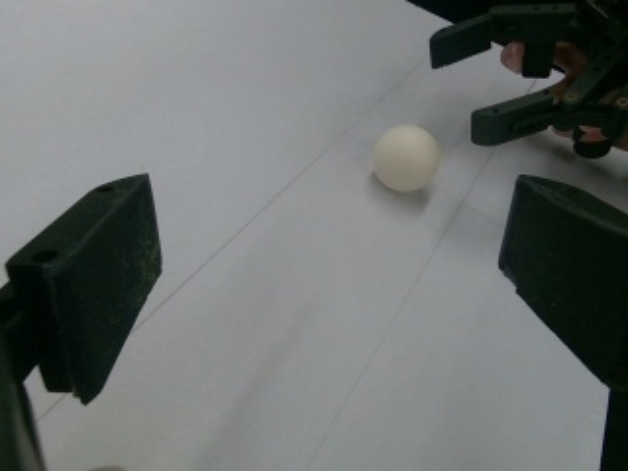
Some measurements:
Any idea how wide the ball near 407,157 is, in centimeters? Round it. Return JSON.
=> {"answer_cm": 4}
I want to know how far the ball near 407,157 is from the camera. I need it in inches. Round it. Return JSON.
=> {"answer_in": 10}
